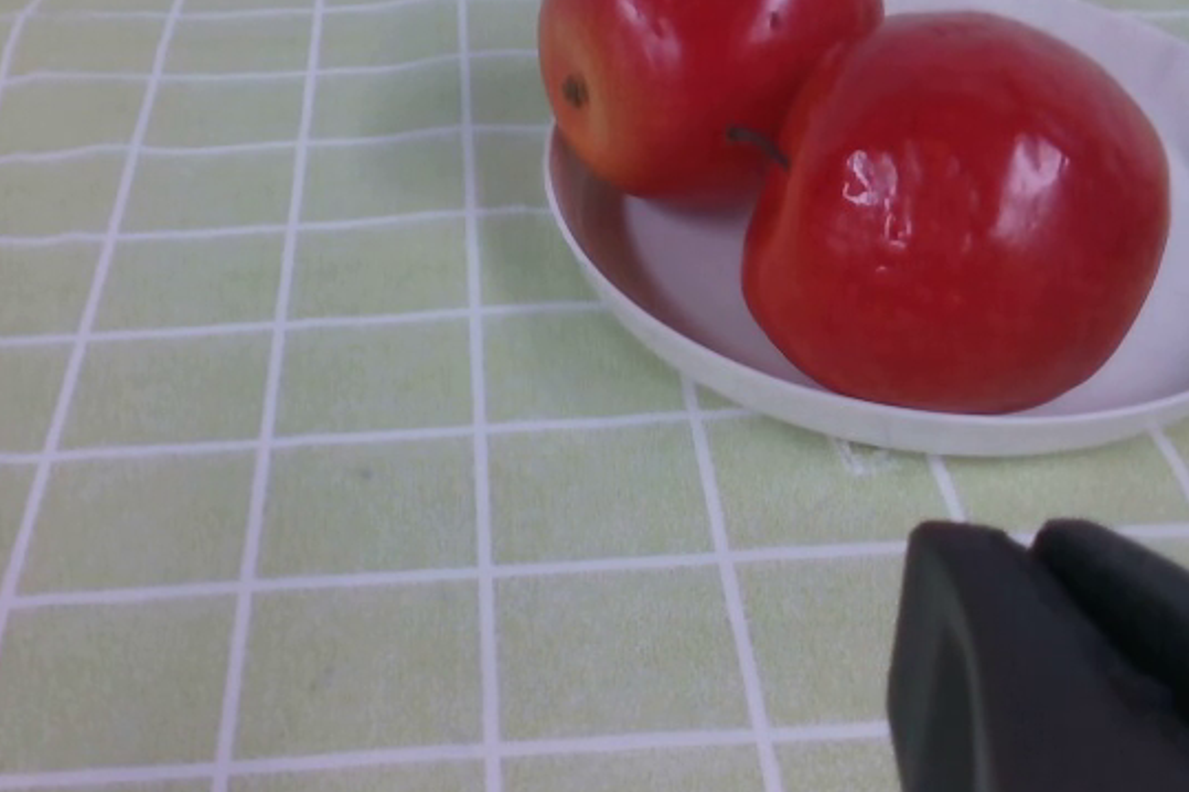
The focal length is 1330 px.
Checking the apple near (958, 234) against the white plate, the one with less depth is the apple.
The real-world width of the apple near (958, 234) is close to 7.1cm.
